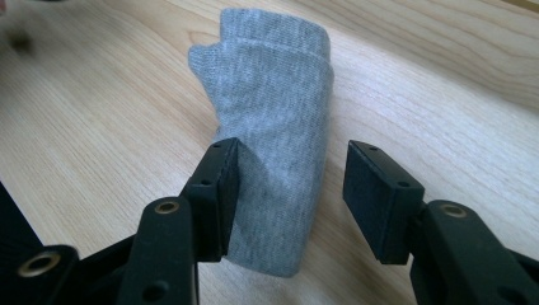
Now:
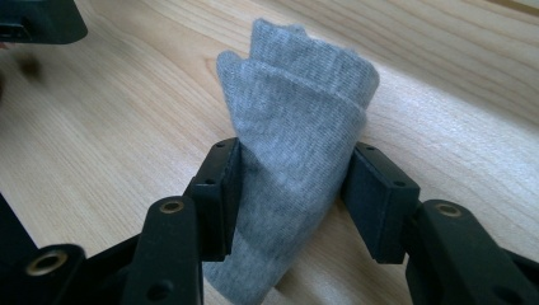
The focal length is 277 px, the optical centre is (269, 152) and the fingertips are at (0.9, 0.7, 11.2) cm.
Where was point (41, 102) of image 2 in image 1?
[30, 72]
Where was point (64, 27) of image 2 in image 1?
out of view
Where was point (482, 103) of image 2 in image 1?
[431, 65]
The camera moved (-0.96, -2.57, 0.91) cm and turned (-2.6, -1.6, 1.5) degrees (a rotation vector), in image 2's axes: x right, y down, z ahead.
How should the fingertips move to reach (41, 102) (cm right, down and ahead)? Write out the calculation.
In image 1: (30, 72)
Lens distortion: small
Corrected for the turn = (30, 72) rotated by (2.6, 1.6, -1.5) degrees = (38, 66)
Shift in y = 66 − 102 = -36 px
Pixels from centre = 66 − 152 = -86 px
Depth = (focal length × move down − pixels from centre × move ahead) ÷ shift = (277 × (-2.57) − (-86) × 0.91) ÷ (-36) = (-711.89 − (-78.26)) ÷ (-36) = -633.63 ÷ (-36) = 17.6 cm
Right of the camera = (x − centre x) × depth ÷ focal length = (41 − 269) × 17.6 ÷ 277 = -14.5 cm
Down from the camera = (y − centre y) × depth ÷ focal length = (102 − 152) × 17.6 ÷ 277 = -3.2 cm
Offset = (right, down, depth) − fingertips = (-14.5, -3.2, 17.6) − (0.9, 0.7, 11.2) = (-15.4, -3.9, 6.4) cm
Between the fingers? no
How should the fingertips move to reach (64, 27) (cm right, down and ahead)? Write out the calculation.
In image 1: out of view, so can't triangulate
Depth by eye ≈ 12.0 cm
Right of the camera = (x − centre x) × depth ÷ focal length = (64 − 269) × 12.0 ÷ 277 = -8.9 cm
Down from the camera = (y − centre y) × depth ÷ focal length = (27 − 152) × 12.0 ÷ 277 = -5.4 cm
Offset = (right, down, depth) − fingertips = (-8.9, -5.4, 12.0) − (0.9, 0.7, 11.2) = (-9.8, -6.1, 0.8) cm
Between the fingers? no
